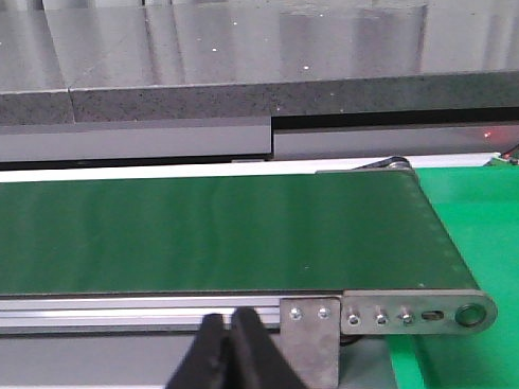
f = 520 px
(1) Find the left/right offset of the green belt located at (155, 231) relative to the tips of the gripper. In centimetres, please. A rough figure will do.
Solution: left by 5
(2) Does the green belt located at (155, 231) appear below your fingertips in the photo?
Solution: no
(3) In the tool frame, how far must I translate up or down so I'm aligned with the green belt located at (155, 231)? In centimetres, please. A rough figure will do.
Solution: down by 7
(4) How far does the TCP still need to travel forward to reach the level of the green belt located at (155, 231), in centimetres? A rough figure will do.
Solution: 23
